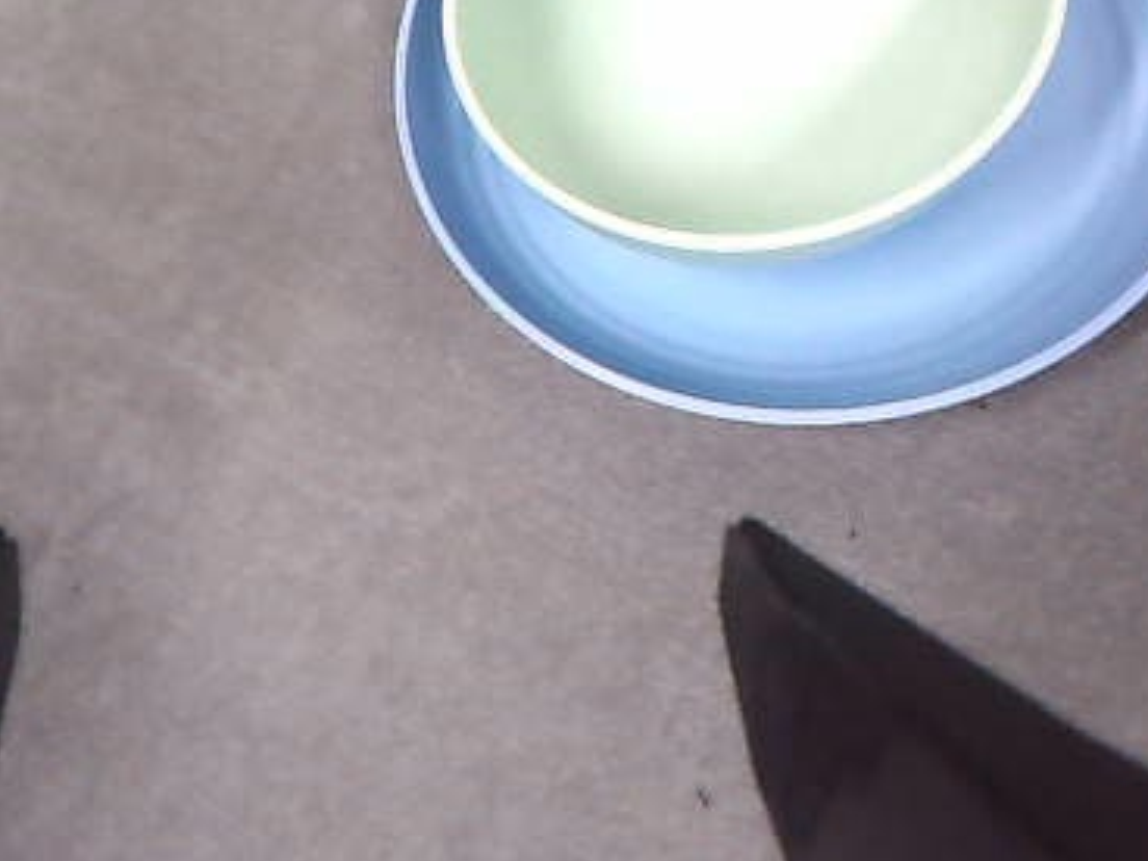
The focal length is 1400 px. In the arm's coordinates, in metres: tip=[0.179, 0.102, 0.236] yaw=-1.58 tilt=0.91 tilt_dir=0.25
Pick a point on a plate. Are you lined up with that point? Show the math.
Plate: pixel (1140, 191)
Spot straight below the gripper: (671, 832)
Gap right in the picture ≈ 0.122 m
Gap up in the picture ≈ 0.134 m
Picture right, in the arm's axes = (cos(yaw), sin(yaw)) = (cos(-1.58), sin(-1.58)) = (-0.009, -1.000)
Picture up, in the arm's axes = (-sin(yaw), cos(yaw)) = (1.000, -0.009)
Move = gap right × picture right + gap up × picture up = 0.122 × (-0.009, -1.000) + 0.134 × (1.000, -0.009) = (0.133, -0.123) m
New position = tip + move = (0.179, 0.102) + (0.133, -0.123) = (0.312, -0.021) m
Distance to move = √(0.133² + (-0.123)²) = 0.181 m
Lined up (within 0.02 m)? 0.181 ≥ 0.02, so no
